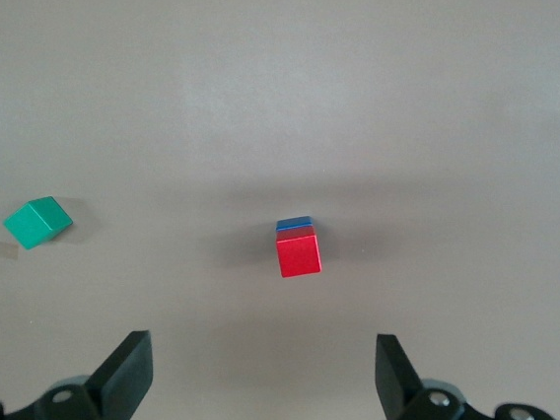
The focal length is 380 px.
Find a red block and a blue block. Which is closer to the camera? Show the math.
Red block: at (297, 245), depth ≈ 46.6 cm
Blue block: at (304, 221), depth ≈ 53.1 cm
Compare the depths: 46.6 < 53.1
Answer: red block
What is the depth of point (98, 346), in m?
0.59
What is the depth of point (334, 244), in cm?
56.7
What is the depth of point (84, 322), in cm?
58.5
